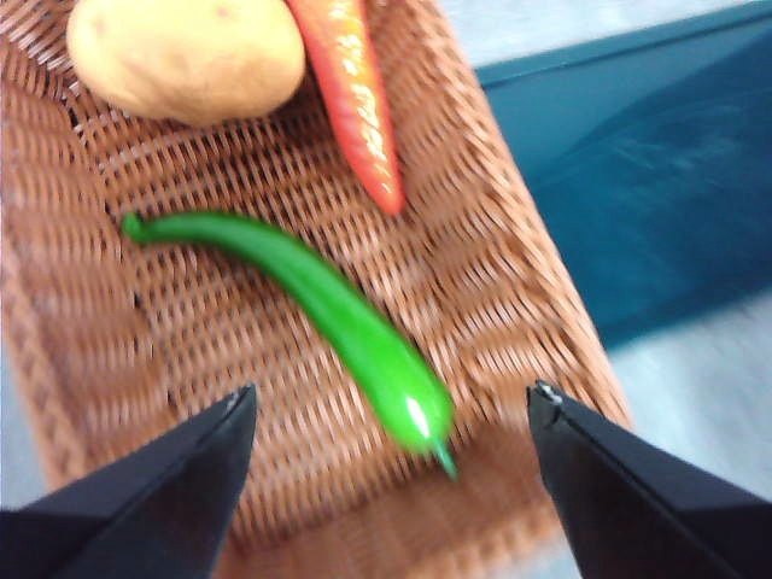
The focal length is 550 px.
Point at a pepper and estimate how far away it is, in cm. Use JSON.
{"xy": [327, 308], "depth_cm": 22.8}
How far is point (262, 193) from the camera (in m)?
0.26
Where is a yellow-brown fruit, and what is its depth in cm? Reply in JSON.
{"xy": [187, 54], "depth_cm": 21.5}
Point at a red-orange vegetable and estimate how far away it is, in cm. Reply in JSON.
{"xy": [356, 101], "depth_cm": 24.4}
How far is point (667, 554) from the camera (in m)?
0.08
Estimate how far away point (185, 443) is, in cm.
9.9
